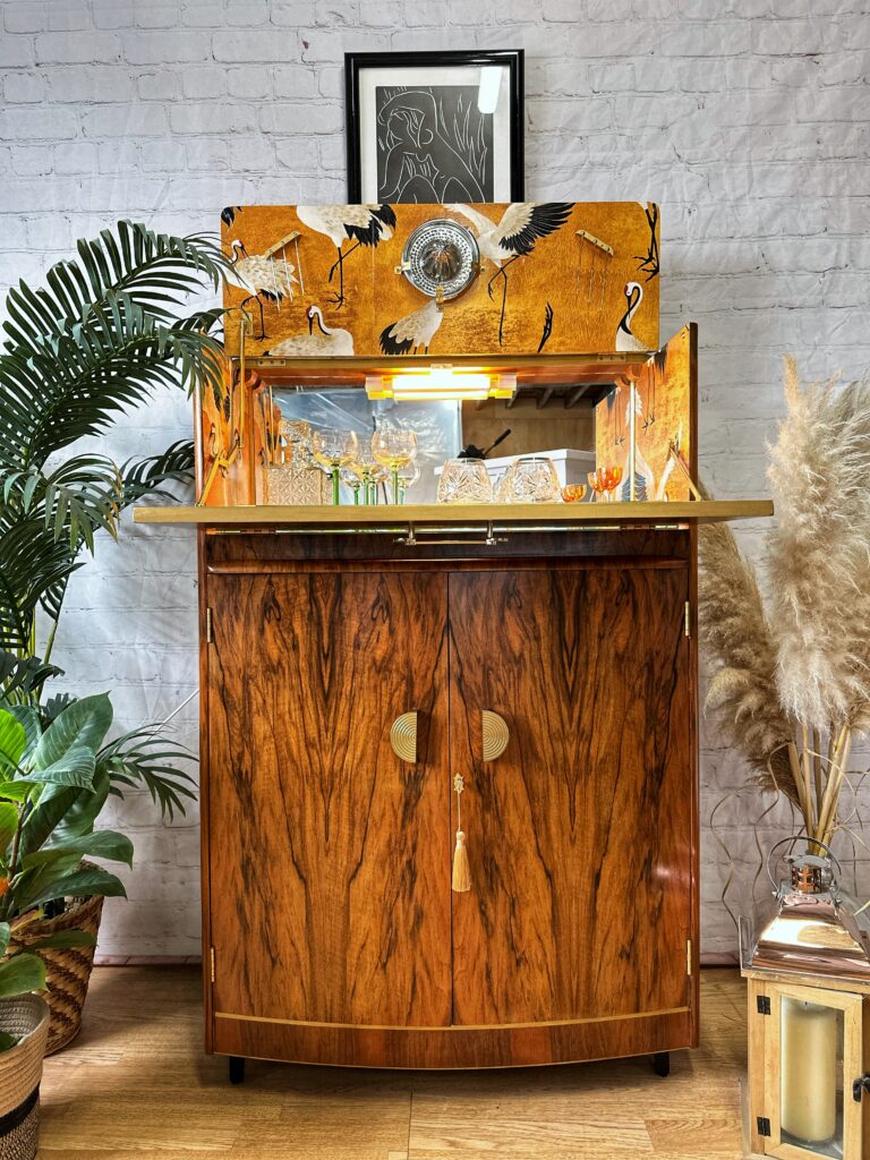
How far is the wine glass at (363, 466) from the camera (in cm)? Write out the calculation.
Edges: (364, 439), (364, 505)
Physical span ~ 15.2 cm
Span in pixels = 505 - 439 = 66 px
Focal length ~ 810 px
Depth = focal length * physical span / span in pixels = 810 * 15.2 / 66 = 186.5 cm
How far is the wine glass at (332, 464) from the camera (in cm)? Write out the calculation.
Edges: (334, 430), (334, 505)
Physical span ~ 17.8 cm
Span in pixels = 505 - 430 = 75 px
Depth = focal length * physical span / span in pixels = 810 * 17.8 / 75 = 192.2 cm
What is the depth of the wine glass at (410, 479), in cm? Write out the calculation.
Edges: (418, 463), (397, 502)
Physical span ~ 10.2 cm
Span in pixels = sqrt((418 - 397)**2 + (502 - 463)**2) = 44 px
Depth = focal length * physical span / span in pixels = 810 * 10.2 / 44 = 187.8 cm
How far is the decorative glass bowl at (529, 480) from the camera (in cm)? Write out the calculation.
Edges: (497, 488), (561, 488)
Physical span ~ 14.4 cm
Span in pixels = 561 - 497 = 64 px
Depth = focal length * physical span / span in pixels = 810 * 14.4 / 64 = 182.2 cm
